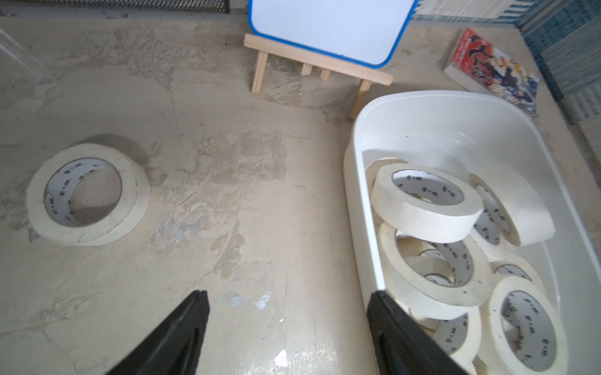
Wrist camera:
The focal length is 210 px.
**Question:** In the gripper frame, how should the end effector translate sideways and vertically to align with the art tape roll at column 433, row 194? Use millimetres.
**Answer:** It's 198 millimetres right and 59 millimetres down in the gripper's frame.

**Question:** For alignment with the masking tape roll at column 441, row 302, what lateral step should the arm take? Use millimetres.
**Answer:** It's 142 millimetres right.

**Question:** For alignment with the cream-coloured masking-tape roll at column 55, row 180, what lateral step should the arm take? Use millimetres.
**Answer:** It's 278 millimetres left.

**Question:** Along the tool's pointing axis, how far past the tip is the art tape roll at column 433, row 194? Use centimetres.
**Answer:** Approximately 19.2 centimetres.

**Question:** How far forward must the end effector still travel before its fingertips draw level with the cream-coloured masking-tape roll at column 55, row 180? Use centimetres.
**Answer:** Roughly 16.0 centimetres.

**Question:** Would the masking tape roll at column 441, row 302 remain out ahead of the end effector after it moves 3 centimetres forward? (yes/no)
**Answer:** Yes

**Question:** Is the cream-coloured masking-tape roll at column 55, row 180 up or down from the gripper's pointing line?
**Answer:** Go down.

